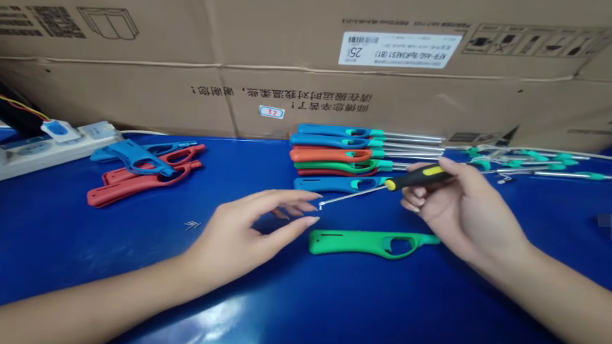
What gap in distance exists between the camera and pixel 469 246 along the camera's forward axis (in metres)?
0.217

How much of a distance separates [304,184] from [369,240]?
0.129 metres

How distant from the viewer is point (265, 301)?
25.0 cm

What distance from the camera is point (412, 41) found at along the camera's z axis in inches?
11.11

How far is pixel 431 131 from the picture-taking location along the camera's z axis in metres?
0.429

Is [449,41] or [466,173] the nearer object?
[466,173]

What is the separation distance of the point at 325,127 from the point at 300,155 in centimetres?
10.8

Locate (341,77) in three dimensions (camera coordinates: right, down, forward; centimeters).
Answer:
(5.1, -18.1, 32.9)

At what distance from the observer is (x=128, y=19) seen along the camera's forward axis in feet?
0.876

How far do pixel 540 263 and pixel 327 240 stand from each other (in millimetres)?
181

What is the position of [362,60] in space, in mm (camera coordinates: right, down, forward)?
(76, -199, 304)

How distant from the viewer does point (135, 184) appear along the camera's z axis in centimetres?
32.3

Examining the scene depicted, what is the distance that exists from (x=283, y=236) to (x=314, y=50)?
0.306m

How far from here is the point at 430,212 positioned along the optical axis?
26.5 centimetres

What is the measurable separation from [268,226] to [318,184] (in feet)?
0.367

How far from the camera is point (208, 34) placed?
0.280 metres

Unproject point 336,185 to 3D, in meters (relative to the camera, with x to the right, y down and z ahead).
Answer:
(0.044, 0.026, 0.341)

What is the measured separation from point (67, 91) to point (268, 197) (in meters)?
0.460

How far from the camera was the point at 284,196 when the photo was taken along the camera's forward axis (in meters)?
0.214
